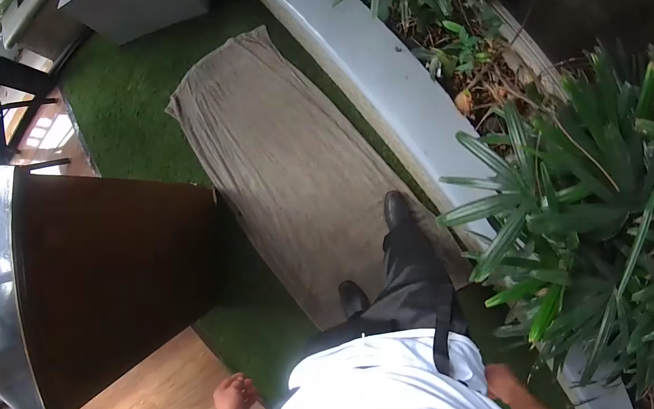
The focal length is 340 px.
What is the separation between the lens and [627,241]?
38.6 centimetres

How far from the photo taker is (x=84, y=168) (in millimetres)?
1369

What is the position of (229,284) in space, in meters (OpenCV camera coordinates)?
(-0.391, 0.311, 1.283)

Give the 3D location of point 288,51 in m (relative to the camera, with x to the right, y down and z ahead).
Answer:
(-0.168, -0.622, 1.281)

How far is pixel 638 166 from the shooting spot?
32.1cm

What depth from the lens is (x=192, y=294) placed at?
119.5 centimetres

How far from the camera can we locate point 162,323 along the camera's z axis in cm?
107.2

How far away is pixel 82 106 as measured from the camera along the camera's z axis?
1416mm

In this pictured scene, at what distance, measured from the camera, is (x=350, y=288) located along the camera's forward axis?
1.260 meters

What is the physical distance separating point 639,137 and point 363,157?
3.255 feet

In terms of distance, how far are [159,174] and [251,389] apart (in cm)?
105.3

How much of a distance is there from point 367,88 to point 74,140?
65.42 inches

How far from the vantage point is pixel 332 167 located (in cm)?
128.1

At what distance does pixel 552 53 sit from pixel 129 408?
2365 mm

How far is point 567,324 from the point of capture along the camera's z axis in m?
0.401

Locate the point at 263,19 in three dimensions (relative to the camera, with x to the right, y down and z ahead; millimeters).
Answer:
(-305, -824, 1345)
